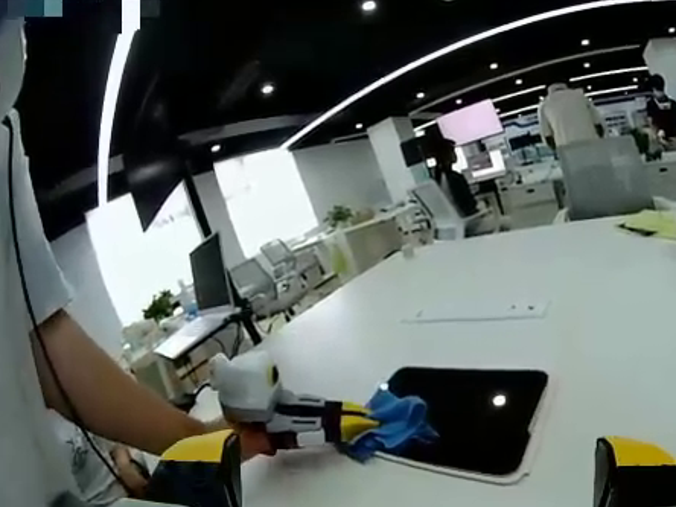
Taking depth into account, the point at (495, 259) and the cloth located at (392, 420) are 0.59 m apart.
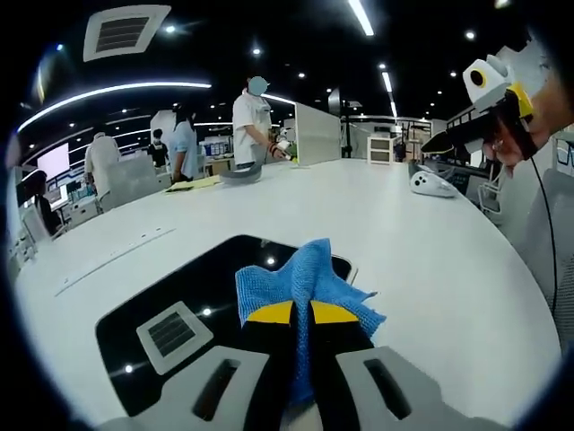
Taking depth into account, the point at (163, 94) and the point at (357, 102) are 5.86 m apart.
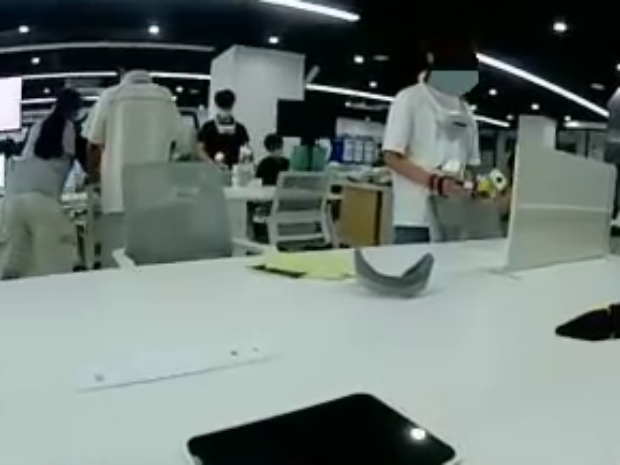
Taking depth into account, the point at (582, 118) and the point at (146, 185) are 6.38 m apart.
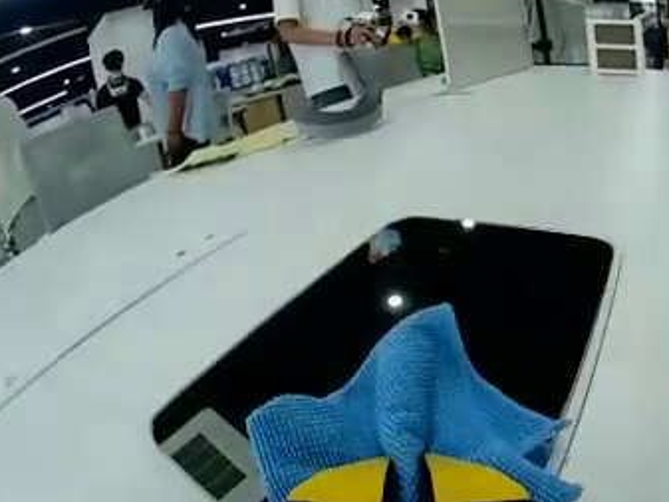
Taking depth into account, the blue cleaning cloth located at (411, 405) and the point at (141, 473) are 0.12 m apart.
